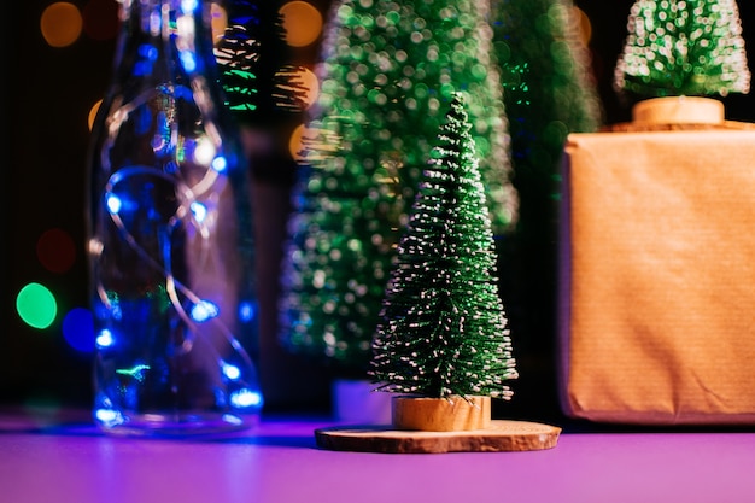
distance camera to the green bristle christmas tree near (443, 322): 612 mm
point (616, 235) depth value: 644 mm
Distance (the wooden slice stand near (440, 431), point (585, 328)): 79 mm
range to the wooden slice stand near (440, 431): 602 mm
